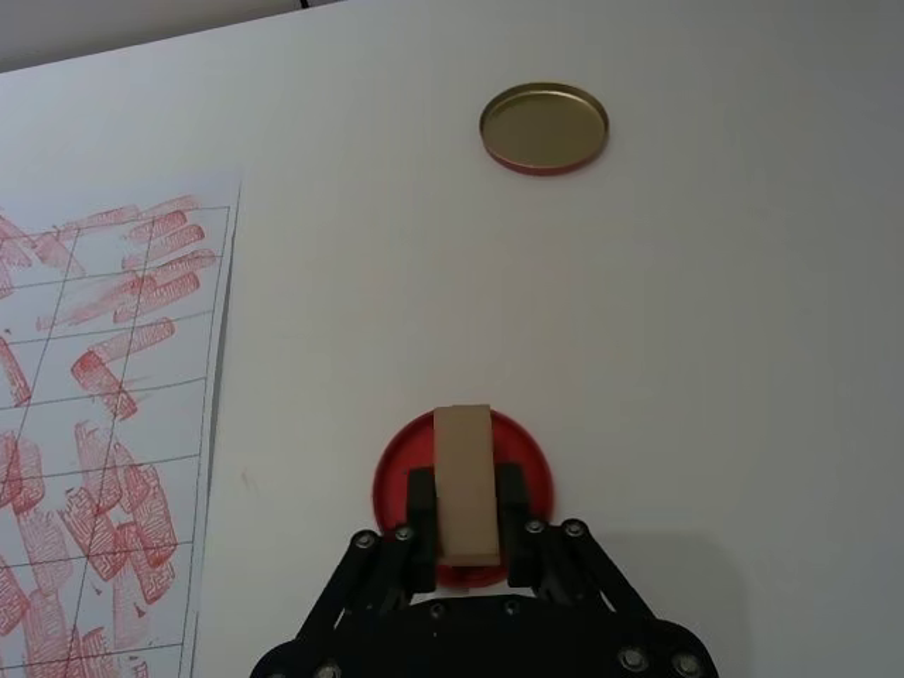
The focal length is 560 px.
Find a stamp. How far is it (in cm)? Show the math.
Pixel: (464, 472)
Edges: (460, 405), (470, 567)
Size in the image = √((470 − 460)² + (567 − 405)²) = 162 px
Physical size ≈ 4.7 cm
Depth = focal length × physical size / size in the image = 560 × 4.7 / 162 = 16.2 cm
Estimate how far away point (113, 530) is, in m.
0.209
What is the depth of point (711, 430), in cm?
21.6
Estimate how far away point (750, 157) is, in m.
0.287
